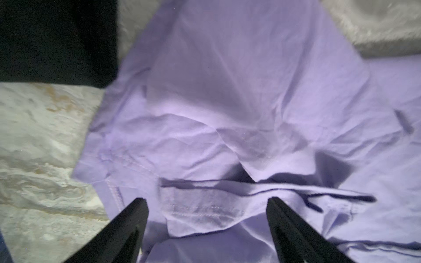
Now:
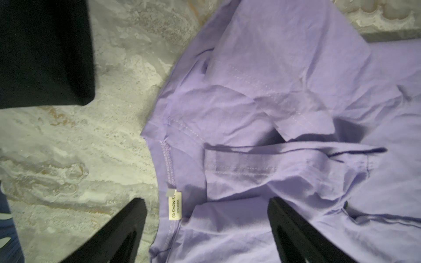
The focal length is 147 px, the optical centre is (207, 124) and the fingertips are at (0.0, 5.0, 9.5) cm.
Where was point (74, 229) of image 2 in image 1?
[78, 236]
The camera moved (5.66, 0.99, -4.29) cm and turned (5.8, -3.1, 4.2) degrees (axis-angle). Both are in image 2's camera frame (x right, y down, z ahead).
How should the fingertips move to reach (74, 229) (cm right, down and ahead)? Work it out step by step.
Match in image 1: (78, 236)
Lens distortion: small
With the camera's turn undone = (78, 236) rotated by (-5.8, 3.1, -4.2) degrees = (90, 265)
Parallax in y = 265 - 229 = 36 px
Pixels from centre = 265 - 124 = 141 px
Depth = (focal length * move down - pixels from centre * move ahead) / parallax = (147 * 0.99 - 141 * (-4.29)) / 36 = (145.53 - (-604.89)) / 36 = 750.42 / 36 = 20.8 cm
Right of the camera ≈ -18.8 cm
Down from the camera ≈ 14.0 cm
Offset = (right, down, depth) - fingertips = (-18.8, 14.0, 20.8) - (0.0, 5.0, 9.5) = (-18.8, 9.0, 11.3) cm
Between the fingers? no
